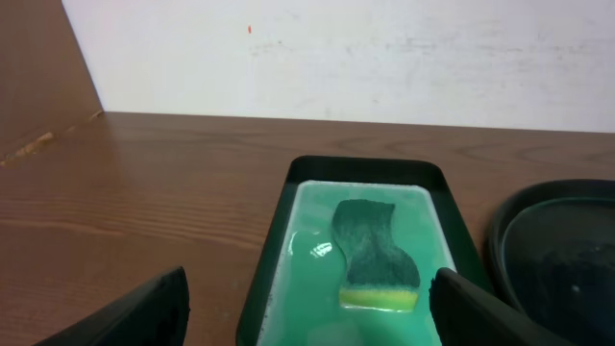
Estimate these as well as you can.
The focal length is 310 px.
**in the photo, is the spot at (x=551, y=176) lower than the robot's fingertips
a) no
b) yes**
a

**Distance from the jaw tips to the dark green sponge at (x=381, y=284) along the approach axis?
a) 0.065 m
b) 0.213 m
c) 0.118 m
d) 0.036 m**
c

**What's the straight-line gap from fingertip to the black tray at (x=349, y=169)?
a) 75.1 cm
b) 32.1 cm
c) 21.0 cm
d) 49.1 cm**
b

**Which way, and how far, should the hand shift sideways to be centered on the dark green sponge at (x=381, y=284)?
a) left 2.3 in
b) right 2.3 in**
b

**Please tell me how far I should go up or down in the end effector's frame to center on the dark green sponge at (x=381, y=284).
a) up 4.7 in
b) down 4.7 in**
b

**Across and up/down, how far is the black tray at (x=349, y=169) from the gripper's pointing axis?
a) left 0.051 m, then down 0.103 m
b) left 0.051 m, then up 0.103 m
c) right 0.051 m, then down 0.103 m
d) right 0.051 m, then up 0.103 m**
c

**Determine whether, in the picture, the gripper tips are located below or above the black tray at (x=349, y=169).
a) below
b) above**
a

